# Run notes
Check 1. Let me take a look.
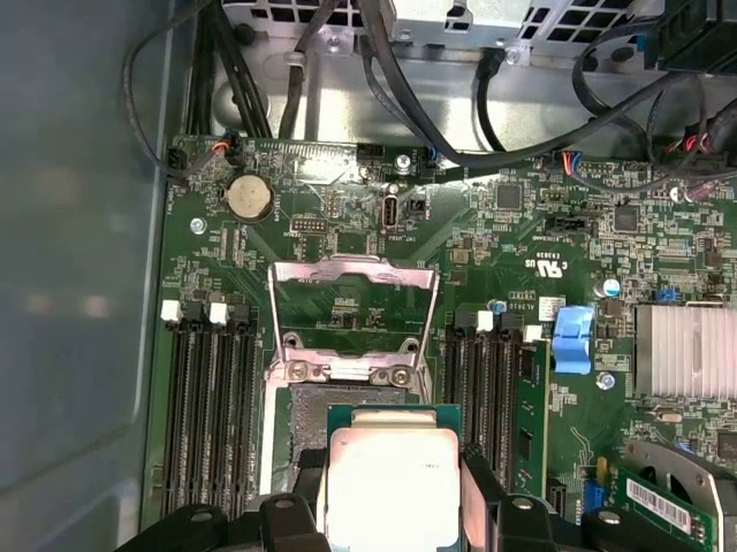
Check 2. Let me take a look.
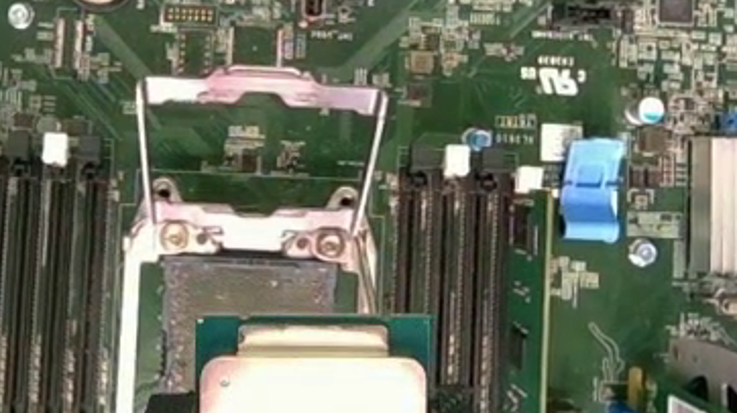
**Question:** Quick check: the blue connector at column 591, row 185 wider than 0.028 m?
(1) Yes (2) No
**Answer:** 2

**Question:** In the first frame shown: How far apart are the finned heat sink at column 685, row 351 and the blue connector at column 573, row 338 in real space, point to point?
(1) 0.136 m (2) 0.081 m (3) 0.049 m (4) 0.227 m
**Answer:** 3

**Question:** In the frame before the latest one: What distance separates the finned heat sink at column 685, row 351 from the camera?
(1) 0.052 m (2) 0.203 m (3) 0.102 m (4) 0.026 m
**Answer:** 2

